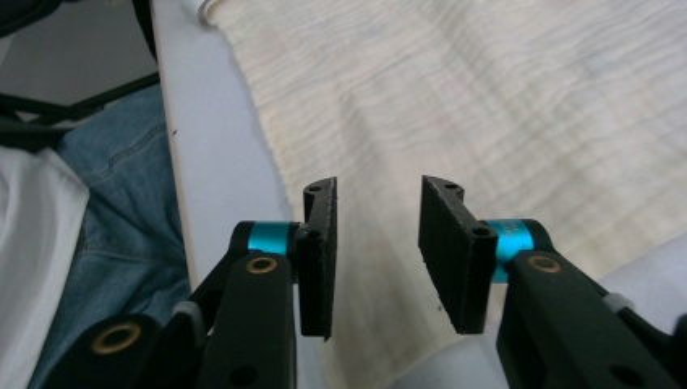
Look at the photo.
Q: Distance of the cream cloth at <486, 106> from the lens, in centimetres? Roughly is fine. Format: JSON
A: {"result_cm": 16}
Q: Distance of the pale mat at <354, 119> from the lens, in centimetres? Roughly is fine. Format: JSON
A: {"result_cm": 17}
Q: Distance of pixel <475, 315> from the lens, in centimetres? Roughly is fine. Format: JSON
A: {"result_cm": 7}
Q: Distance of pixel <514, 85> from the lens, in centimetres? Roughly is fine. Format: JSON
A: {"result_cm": 16}
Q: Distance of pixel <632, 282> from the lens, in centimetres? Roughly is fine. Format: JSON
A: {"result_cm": 11}
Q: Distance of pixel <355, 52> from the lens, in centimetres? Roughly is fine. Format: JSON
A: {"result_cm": 20}
